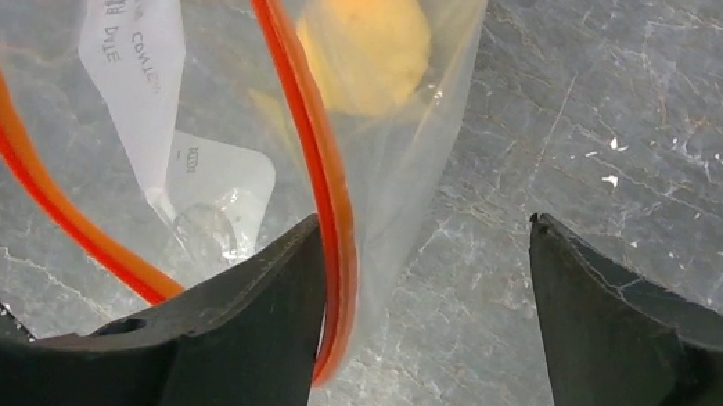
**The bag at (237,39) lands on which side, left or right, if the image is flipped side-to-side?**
Right

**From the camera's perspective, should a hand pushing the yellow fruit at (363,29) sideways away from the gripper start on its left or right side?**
Right

